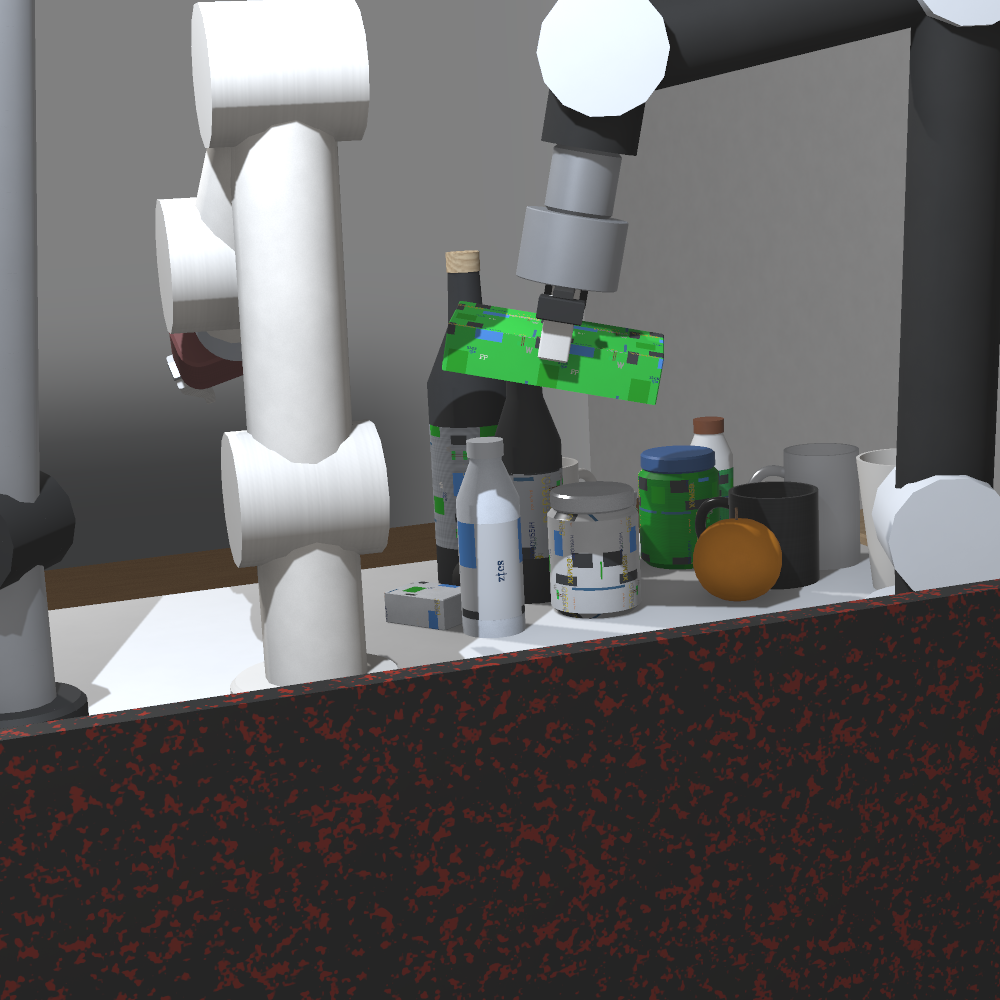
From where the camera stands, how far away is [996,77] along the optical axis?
1.331 m

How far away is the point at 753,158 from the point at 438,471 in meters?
4.348

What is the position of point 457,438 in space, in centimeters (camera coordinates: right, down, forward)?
(-3.7, -5.4, 164.9)

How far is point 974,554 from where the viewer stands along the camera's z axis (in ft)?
4.522

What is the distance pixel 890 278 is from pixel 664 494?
12.404 ft

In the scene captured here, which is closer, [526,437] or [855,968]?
[855,968]

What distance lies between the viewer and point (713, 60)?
134.6 cm

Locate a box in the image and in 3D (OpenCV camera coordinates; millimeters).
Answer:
(424, 605), at (-63, 88, 1562)

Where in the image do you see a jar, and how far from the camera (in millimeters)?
[674,502], 1707 millimeters

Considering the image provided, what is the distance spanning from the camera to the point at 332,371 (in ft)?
4.111

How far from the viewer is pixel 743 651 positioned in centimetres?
106.7

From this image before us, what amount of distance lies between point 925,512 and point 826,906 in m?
0.367

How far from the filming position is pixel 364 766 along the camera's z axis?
3.273 feet

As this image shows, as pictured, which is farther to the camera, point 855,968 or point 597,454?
point 597,454

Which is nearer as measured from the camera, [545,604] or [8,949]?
[8,949]

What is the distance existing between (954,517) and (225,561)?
4.797 meters

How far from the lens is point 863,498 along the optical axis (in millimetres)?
1604

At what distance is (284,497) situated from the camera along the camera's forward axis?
49.22 inches

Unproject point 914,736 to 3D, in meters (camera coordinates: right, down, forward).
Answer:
(0.247, 0.141, 1.118)
